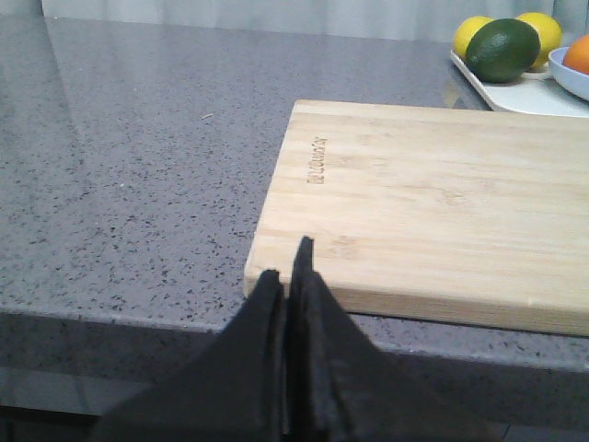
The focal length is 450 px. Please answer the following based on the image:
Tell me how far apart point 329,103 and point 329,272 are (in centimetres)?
22.4

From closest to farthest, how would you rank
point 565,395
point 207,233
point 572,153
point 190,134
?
point 565,395 < point 207,233 < point 572,153 < point 190,134

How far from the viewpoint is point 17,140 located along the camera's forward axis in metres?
0.341

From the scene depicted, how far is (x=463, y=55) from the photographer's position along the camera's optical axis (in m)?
0.551

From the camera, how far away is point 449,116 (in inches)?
14.67

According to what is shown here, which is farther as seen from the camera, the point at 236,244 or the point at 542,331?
the point at 236,244

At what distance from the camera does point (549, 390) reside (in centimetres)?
18.3

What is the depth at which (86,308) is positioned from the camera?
19.6 centimetres

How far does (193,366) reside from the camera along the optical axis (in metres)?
0.072

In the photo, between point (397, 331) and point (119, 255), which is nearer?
point (397, 331)

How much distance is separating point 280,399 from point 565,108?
47.7 centimetres

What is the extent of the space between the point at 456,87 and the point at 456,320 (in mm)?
373

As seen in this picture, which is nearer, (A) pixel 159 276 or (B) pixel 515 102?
(A) pixel 159 276

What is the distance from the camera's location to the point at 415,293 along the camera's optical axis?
0.623 ft

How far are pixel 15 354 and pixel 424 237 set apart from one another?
0.650 ft

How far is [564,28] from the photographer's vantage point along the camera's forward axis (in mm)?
695

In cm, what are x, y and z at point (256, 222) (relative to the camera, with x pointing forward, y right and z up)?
(25.7, -2.2, -1.2)

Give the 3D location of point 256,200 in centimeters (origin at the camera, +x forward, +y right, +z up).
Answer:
(27.9, -2.4, 0.0)

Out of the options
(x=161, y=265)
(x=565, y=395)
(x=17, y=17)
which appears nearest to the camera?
(x=565, y=395)

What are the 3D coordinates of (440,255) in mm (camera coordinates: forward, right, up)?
(211, 68, -26)

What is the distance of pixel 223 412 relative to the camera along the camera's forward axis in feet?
0.190

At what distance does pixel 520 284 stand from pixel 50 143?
324 mm
